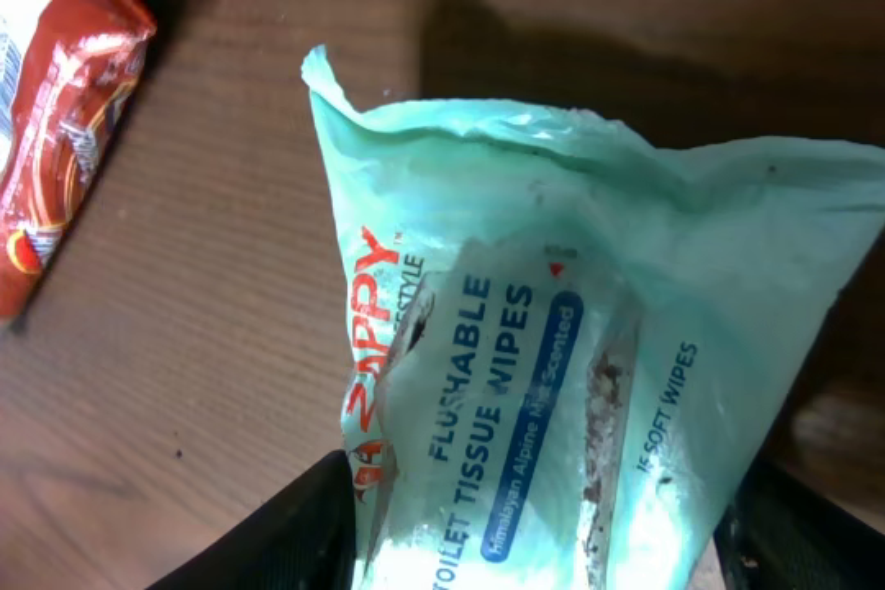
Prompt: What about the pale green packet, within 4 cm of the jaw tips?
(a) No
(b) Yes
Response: a

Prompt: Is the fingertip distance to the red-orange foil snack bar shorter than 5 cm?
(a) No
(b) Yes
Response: a

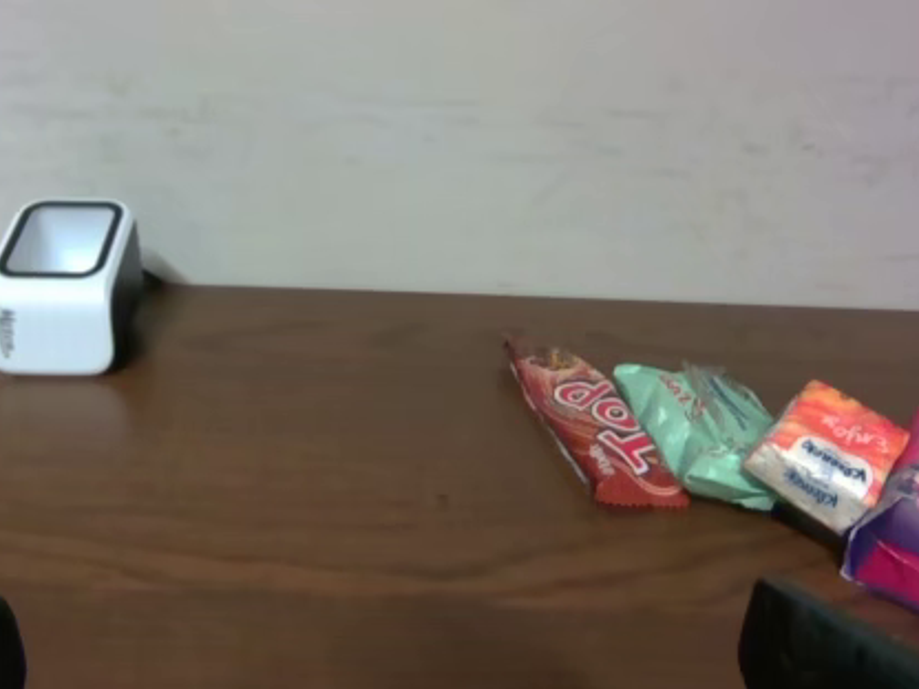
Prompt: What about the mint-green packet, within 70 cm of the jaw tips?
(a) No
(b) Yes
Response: b

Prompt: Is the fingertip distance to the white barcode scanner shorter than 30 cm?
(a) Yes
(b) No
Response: b

